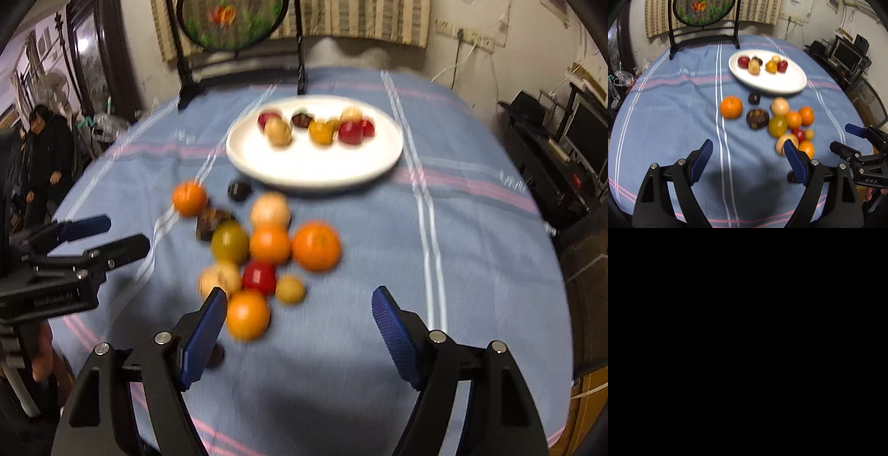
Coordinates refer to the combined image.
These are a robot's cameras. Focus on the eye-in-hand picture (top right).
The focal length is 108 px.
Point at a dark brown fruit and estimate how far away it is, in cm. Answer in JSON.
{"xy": [758, 118], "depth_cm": 20.3}
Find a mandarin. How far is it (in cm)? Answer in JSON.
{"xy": [731, 107], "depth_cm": 20.1}
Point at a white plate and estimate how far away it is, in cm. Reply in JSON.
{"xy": [783, 84], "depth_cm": 31.2}
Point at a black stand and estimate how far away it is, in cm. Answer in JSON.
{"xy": [703, 38], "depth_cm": 42.6}
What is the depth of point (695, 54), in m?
0.391
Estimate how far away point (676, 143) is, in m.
0.168
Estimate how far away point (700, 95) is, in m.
0.239
